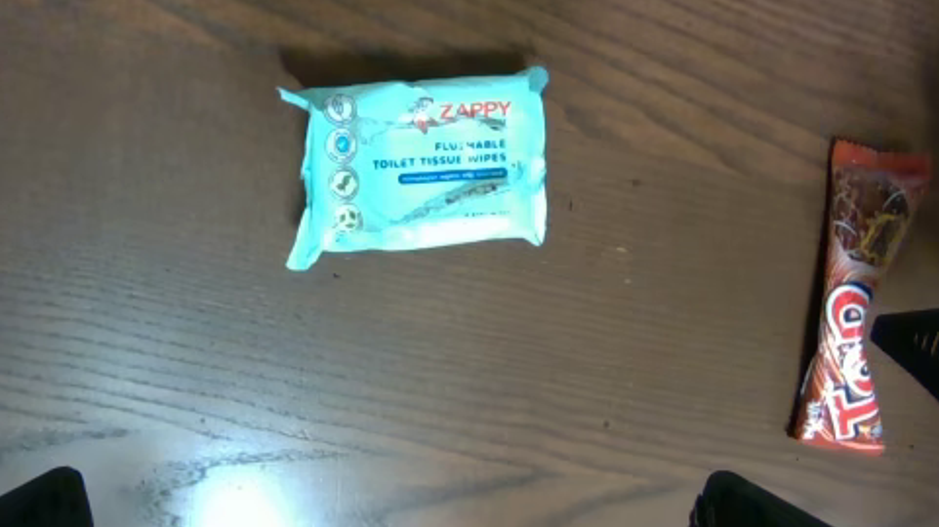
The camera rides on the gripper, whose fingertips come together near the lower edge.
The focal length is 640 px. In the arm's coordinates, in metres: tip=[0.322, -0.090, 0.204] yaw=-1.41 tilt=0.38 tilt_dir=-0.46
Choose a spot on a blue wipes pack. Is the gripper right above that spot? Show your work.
Blue wipes pack: at (424, 172)
Spot straight below the gripper: (280, 287)
Gap right in the image ≈ 0.059 m
Gap up in the image ≈ 0.054 m
Image right, in the arm's axes = (cos(yaw), sin(yaw)) = (cos(-1.41), sin(-1.41)) = (0.160, -0.987)
Image up, in the arm's axes = (-sin(yaw), cos(yaw)) = (0.987, 0.160)
Move = gap right · image right + gap up · image up = 0.059 · (0.160, -0.987) + 0.054 · (0.987, 0.160) = (0.063, -0.050) m
New position = tip + move = (0.322, -0.090) + (0.063, -0.050) = (0.385, -0.140) m
Distance to move = √(0.063² + (-0.050)²) = 0.080 m
Lined up (within 0.02 m)? 0.080 ≥ 0.02, so no
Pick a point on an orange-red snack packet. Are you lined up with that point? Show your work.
Orange-red snack packet: at (879, 180)
Spot straight below the gripper: (280, 287)
Gap right in the image ≈ 0.342 m
Gap up in the image ≈ 0.057 m
Image right, in the arm's axes = (cos(yaw), sin(yaw)) = (cos(-1.41), sin(-1.41)) = (0.160, -0.987)
Image up, in the arm's axes = (-sin(yaw), cos(yaw)) = (0.987, 0.160)
Move = gap right · image right + gap up · image up = 0.342 · (0.160, -0.987) + 0.057 · (0.987, 0.160) = (0.111, -0.328) m
New position = tip + move = (0.322, -0.090) + (0.111, -0.328) = (0.433, -0.418) m
Distance to move = √(0.111² + (-0.328)²) = 0.346 m
Lined up (within 0.02 m)? 0.346 ≥ 0.02, so no
